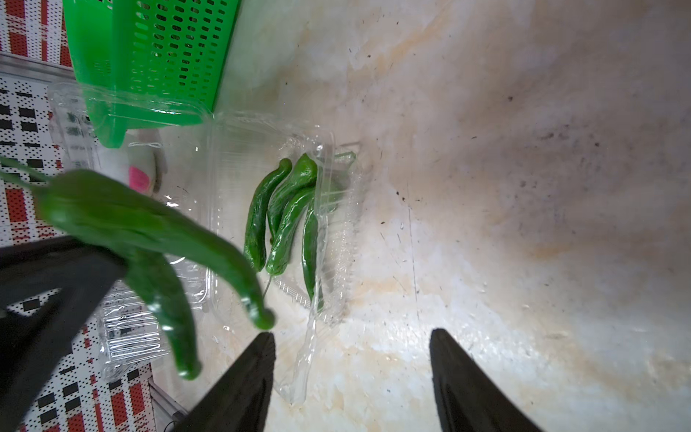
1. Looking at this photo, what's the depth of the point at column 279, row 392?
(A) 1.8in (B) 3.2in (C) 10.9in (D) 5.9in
(C)
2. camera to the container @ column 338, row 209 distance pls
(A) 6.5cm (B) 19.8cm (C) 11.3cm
(B)
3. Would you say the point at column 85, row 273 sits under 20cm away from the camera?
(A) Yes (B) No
(A)
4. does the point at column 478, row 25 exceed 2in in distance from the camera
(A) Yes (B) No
(A)
